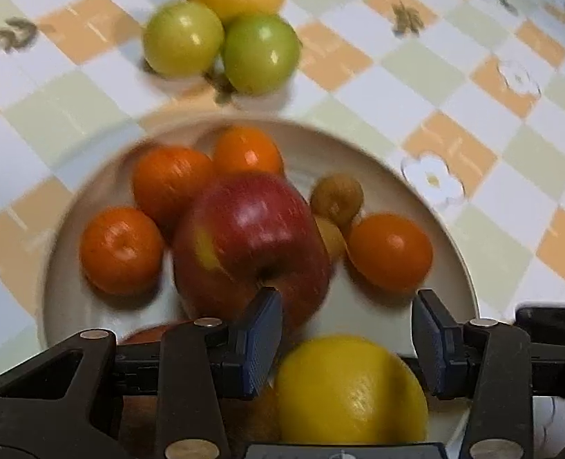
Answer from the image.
**Question:** How far is the point at <221, 155> from where the picture was taken in millimetres? Just the number.
**Answer:** 236

**Question:** Estimate the distance between the camera and the point at <438, 99>. Give it in millimetres. Just the number.
**Answer:** 348

**Question:** What's the z-distance of the point at <321, 110> from the camera in millimetres? Just the number.
**Answer:** 314

**Question:** Guess how far the point at <251, 254> is from the lens. Give it in millimetres. Just the number.
**Answer:** 177

**Question:** How far is the point at <175, 317> to the point at <221, 155> in millimetres? Just the number.
**Answer:** 76

**Question:** Please estimate how far the point at <321, 110> lies from the point at <438, 99>. Give it in millimetres. Just the number.
**Answer:** 95

